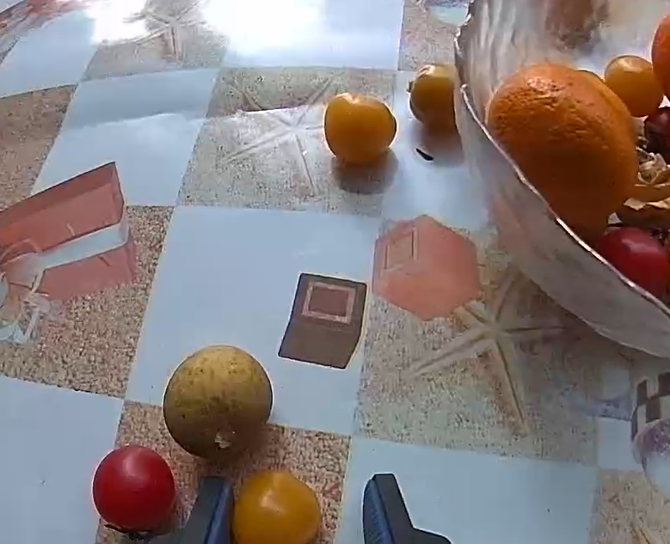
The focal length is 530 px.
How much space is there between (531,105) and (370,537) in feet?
0.324

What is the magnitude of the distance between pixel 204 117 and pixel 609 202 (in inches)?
5.44

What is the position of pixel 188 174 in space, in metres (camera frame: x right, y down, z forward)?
(-0.048, -0.034, 0.172)

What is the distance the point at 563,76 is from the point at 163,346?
4.94 inches

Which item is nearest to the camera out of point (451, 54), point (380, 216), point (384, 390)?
point (384, 390)

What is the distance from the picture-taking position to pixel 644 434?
121mm

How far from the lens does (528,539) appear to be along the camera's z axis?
0.114 metres

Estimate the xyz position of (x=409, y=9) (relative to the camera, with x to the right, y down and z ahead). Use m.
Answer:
(0.032, -0.109, 0.198)

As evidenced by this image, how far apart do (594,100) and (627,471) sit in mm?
93

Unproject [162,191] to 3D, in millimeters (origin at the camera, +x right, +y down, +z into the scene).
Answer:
(-57, -28, 170)

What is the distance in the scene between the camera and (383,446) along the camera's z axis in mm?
128

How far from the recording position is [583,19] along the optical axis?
15.1cm

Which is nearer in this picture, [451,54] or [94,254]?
[94,254]

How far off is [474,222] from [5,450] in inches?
6.38

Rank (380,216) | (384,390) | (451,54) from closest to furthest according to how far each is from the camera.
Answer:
(384,390), (380,216), (451,54)

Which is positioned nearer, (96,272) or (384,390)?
(384,390)

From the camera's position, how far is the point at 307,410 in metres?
0.134

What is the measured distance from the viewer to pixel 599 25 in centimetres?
15.3

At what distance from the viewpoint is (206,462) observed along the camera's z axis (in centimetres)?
13.1

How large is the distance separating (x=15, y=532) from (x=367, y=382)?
117mm

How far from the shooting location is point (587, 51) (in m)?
0.163

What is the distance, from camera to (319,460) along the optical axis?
12.8 cm

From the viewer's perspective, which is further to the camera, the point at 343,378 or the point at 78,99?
the point at 78,99
